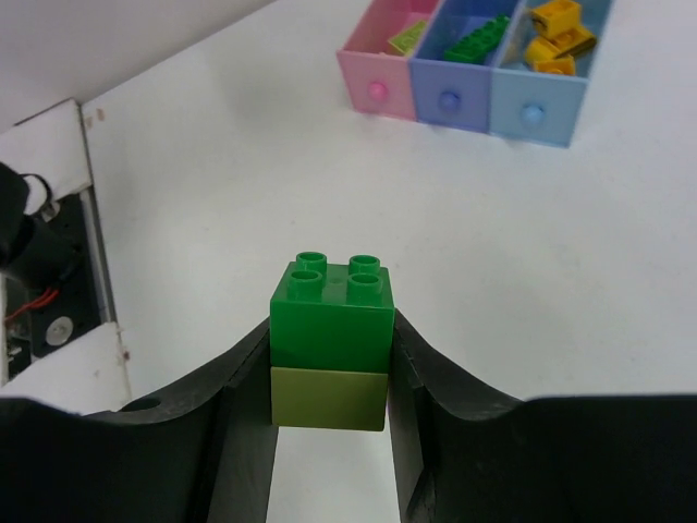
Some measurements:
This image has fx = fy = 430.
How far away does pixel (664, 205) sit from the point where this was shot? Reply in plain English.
The camera is 34.1 centimeters from pixel (664, 205).
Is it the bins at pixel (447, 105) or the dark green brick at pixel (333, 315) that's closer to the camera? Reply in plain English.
It's the dark green brick.
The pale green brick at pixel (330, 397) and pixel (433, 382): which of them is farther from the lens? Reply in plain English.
My answer is the pale green brick at pixel (330, 397).
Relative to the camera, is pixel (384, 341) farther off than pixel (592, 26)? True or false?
False.
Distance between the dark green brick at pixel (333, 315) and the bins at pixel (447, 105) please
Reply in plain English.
That's roughly 34.0 centimeters.
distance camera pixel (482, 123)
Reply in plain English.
The camera is 40.5 centimeters from pixel (482, 123).
